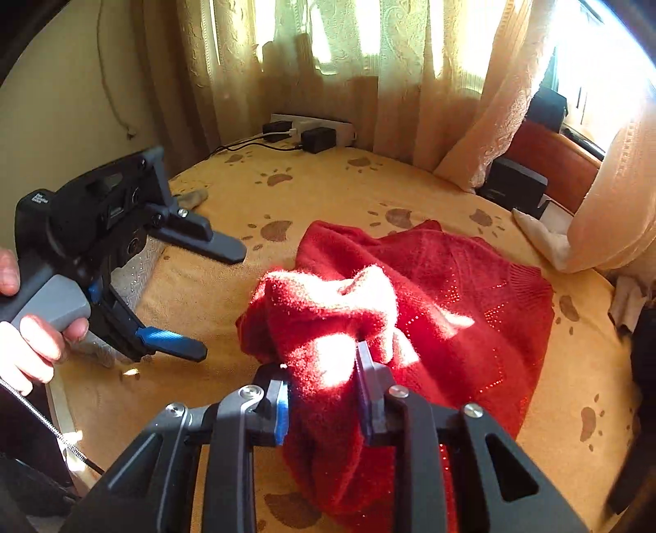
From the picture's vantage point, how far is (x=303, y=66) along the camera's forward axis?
0.394m

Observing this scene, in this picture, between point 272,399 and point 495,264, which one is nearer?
point 272,399

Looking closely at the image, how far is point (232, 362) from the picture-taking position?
20.3cm

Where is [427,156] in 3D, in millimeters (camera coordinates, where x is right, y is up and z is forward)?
(177, 209, 367)

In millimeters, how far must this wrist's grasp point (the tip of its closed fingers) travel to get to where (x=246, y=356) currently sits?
107

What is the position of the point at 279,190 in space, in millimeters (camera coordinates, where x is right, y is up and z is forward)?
(-67, 140, 375)

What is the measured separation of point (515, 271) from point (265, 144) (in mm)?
543

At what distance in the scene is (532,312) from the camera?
6.93 inches

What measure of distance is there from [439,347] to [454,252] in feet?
0.361

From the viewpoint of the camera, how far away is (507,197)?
311 millimetres

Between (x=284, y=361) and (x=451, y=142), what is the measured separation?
1.318 feet

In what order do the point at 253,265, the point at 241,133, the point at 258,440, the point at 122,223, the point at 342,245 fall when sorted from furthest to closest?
the point at 241,133 → the point at 253,265 → the point at 342,245 → the point at 122,223 → the point at 258,440

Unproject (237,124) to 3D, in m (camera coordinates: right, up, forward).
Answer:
(-0.229, 0.417, 0.562)

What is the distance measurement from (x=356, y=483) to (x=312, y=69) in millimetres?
611

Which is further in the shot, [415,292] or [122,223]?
[415,292]

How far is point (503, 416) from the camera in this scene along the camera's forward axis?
0.378 ft

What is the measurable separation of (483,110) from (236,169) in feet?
1.416

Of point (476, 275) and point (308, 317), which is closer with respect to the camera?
point (308, 317)

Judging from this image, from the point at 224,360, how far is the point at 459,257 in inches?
9.34

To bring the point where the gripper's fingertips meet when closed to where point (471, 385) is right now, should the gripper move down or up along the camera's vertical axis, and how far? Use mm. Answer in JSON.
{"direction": "down", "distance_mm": 31}

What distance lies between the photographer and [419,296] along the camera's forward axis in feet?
0.570

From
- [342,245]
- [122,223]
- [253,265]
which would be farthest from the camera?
[253,265]

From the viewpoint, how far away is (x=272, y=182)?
39.3cm

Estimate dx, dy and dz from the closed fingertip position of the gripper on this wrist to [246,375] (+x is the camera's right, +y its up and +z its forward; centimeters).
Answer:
(-6.5, -4.4, 6.6)

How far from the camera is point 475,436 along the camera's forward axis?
5.4 centimetres

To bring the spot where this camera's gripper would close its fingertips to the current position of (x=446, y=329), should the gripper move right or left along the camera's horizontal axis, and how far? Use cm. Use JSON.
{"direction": "right", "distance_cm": 8.4}

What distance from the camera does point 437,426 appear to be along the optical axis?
6.6 cm
